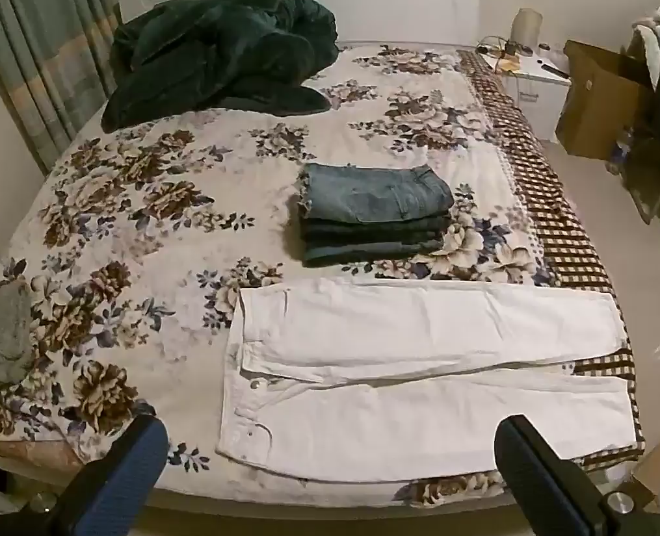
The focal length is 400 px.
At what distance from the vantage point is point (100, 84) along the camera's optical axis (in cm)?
163.9

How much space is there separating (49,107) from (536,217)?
1.812 metres

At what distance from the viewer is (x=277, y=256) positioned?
2.939 ft

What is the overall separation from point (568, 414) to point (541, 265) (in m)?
0.351

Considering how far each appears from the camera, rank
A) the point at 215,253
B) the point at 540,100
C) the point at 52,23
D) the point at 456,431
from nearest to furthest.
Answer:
the point at 456,431 → the point at 215,253 → the point at 52,23 → the point at 540,100

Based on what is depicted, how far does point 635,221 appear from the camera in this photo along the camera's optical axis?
63.77 inches

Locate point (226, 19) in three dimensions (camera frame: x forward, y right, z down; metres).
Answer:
(1.177, -0.358, -0.886)

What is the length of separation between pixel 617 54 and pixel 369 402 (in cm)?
250.0

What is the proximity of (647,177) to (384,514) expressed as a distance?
2359 millimetres

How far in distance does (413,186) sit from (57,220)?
1032 millimetres

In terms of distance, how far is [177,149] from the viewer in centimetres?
118.3

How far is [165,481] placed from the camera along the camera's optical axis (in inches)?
24.59

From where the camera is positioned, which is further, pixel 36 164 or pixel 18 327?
pixel 36 164

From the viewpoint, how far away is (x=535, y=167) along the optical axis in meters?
1.065

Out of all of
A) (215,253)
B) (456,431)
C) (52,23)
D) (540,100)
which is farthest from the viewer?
(540,100)

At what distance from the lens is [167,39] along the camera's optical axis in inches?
52.47

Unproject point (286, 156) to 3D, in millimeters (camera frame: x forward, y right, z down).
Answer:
(1122, -125, -323)

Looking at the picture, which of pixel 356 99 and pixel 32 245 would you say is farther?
pixel 356 99

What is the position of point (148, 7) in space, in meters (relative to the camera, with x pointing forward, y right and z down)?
(1.576, -0.918, -1.365)

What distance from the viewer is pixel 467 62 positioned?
5.174ft

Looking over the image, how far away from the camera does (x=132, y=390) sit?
71.9 centimetres

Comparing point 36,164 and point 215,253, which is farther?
point 36,164

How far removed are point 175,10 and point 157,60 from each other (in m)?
0.330
